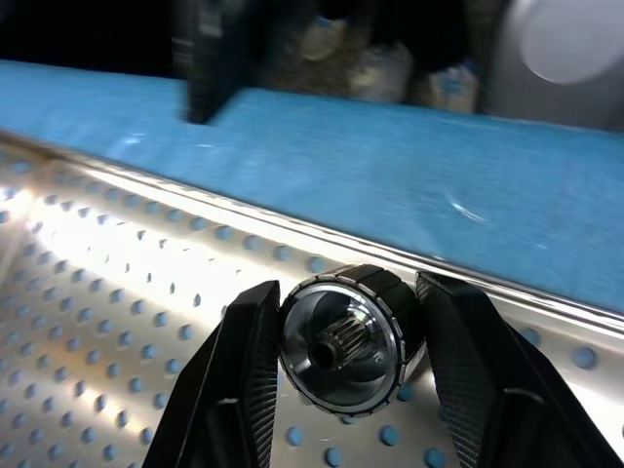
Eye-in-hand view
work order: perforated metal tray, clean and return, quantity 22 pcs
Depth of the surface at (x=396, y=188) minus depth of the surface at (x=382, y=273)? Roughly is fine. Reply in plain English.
My estimate is 3 cm.
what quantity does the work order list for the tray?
22 pcs
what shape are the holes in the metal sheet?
the holes are round.
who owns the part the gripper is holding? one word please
unknown
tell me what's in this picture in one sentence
a black gripper is holding a dark round part with a silvery rim and a splined center over a perforated metal surface, with a blue strip behind it.
